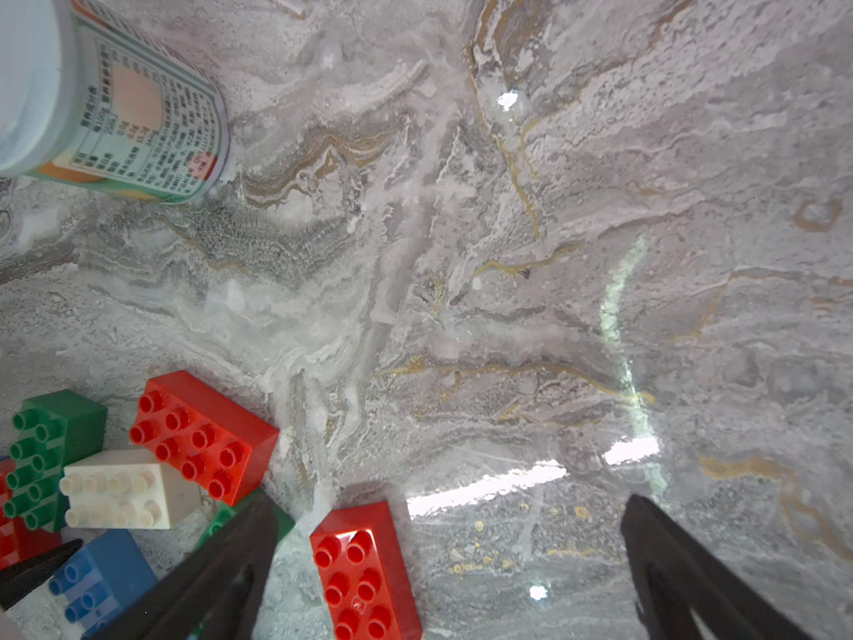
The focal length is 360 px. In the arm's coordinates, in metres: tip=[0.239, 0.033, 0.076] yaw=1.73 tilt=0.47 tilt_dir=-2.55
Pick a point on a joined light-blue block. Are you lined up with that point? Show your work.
Joined light-blue block: pixel (106, 576)
Where the gripper would land: (479, 429)
Offset right in the picture ≈ -0.198 m
Offset up in the picture ≈ -0.087 m
Picture right, in the arm's axes = (cos(yaw), sin(yaw)) = (cos(1.73), sin(1.73)) = (-0.159, 0.987)
Picture up, in the arm's axes = (-sin(yaw), cos(yaw)) = (-0.987, -0.159)
Move = offset right × picture right + offset up × picture up = -0.198 × (-0.159, 0.987) + (-0.087) × (-0.987, -0.159) = (0.117, -0.182) m
Goal = tip + move = (0.239, 0.033) + (0.117, -0.182) = (0.356, -0.149) m
Distance to move = √(0.117² + (-0.182)²) = 0.216 m
Lined up (within 0.02 m)? 0.216 ≥ 0.02, so no
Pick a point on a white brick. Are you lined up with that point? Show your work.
White brick: pixel (127, 492)
Where the gripper would land: (479, 429)
Offset right in the picture ≈ -0.175 m
Offset up in the picture ≈ -0.038 m
Picture right, in the arm's axes = (cos(yaw), sin(yaw)) = (cos(1.73), sin(1.73)) = (-0.159, 0.987)
Picture up, in the arm's axes = (-sin(yaw), cos(yaw)) = (-0.987, -0.159)
Move = offset right × picture right + offset up × picture up = -0.175 × (-0.159, 0.987) + (-0.038) × (-0.987, -0.159) = (0.065, -0.167) m
Goal = tip + move = (0.239, 0.033) + (0.065, -0.167) = (0.304, -0.134) m
Distance to move = √(0.065² + (-0.167)²) = 0.179 m
Lined up (within 0.02 m)? 0.179 ≥ 0.02, so no
